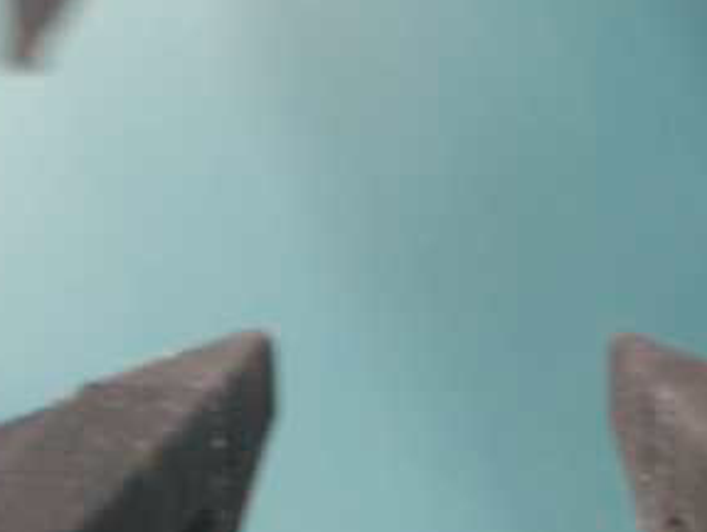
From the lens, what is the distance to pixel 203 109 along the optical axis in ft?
1.51

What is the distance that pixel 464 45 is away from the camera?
0.50m

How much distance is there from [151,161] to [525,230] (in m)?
0.11

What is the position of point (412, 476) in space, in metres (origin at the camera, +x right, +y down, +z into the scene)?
(0.016, 0.056, 0.424)

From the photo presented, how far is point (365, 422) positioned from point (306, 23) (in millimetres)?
129

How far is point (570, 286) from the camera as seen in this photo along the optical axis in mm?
466

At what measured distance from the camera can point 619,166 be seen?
0.49 m

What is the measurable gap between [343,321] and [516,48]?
0.12m

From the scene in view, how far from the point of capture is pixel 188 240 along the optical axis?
17.31 inches

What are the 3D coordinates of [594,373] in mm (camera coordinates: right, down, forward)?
(69, 31, 455)

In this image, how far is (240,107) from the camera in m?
0.46

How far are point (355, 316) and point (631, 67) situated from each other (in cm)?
13.7

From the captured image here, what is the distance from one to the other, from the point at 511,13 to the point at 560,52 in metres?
0.02

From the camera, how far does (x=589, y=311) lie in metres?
0.46

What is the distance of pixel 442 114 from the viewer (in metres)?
0.48

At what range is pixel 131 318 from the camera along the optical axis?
0.42 meters

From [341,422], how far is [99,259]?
7.7 cm

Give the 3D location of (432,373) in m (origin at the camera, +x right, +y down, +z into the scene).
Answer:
(0.022, 0.030, 0.441)
